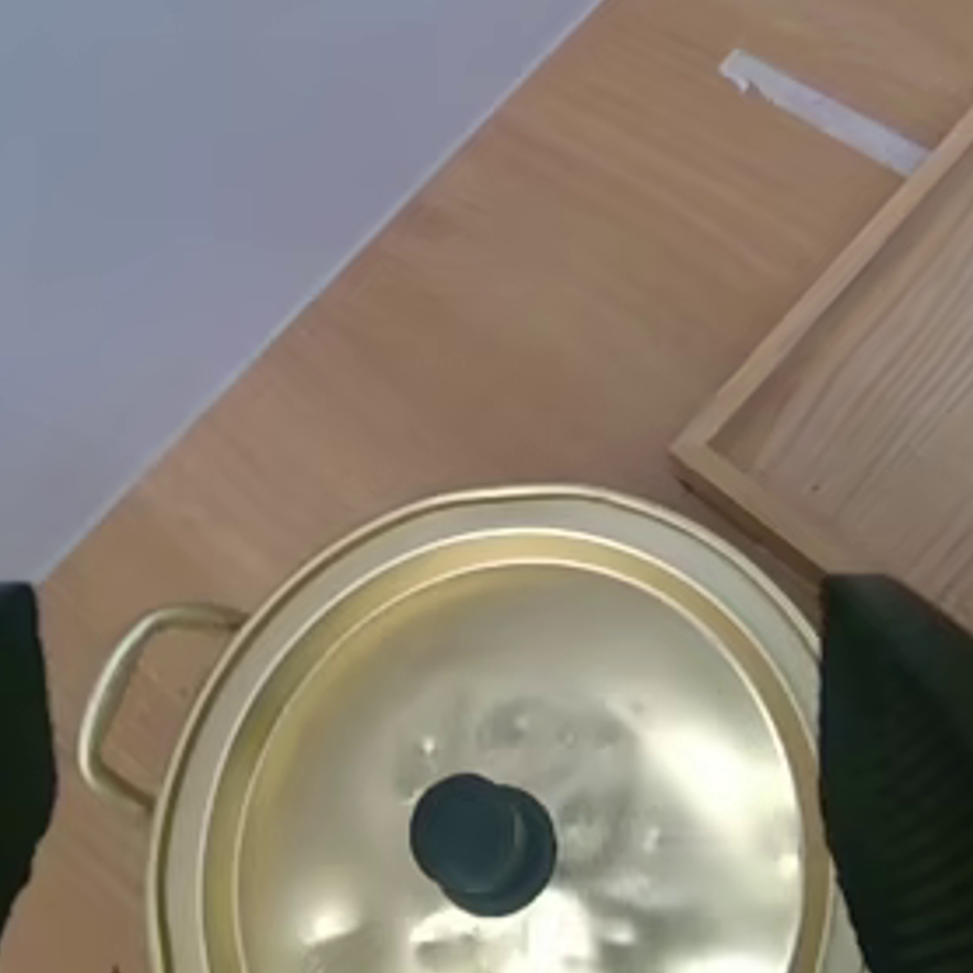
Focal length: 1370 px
Question: check: width of the lid knob < 60 mm? True or false?
Answer: true

Question: how far is it the lid knob at x=484, y=841 to the gold lid at x=505, y=659
Answer: Estimated: 52 mm.

Question: I need to know which of the lid knob and the gold lid is farther from the camera.
Answer: The gold lid, I'd say.

